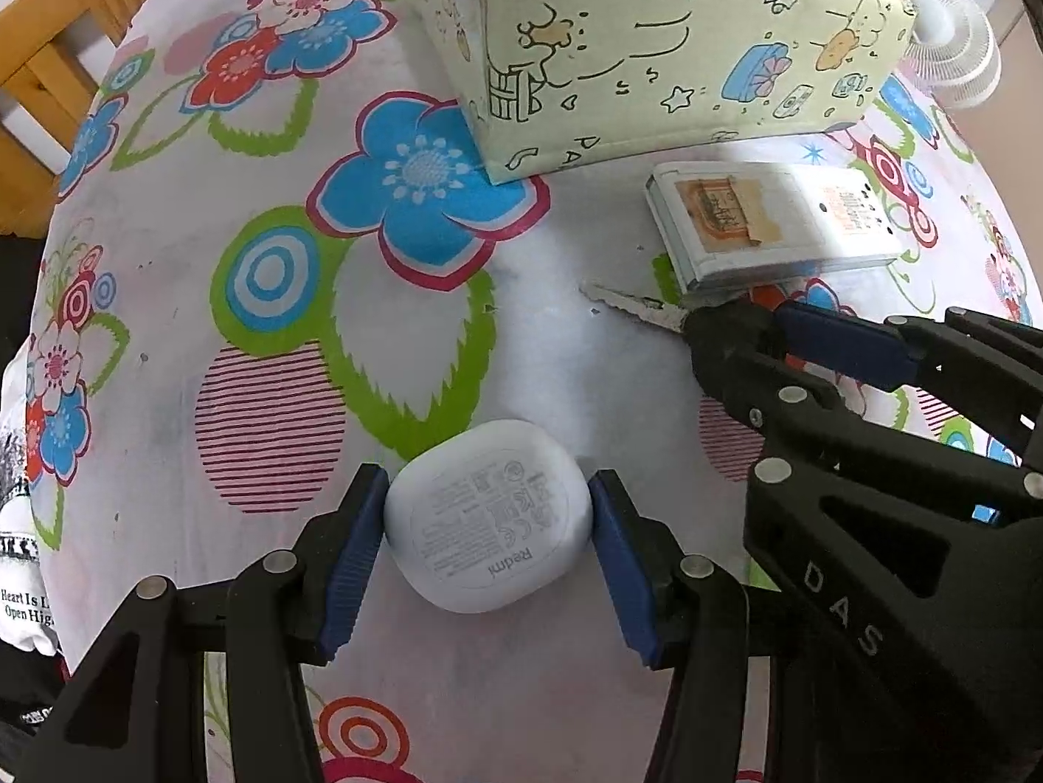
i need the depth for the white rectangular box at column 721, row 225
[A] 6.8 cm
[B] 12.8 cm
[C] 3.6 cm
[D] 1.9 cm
B
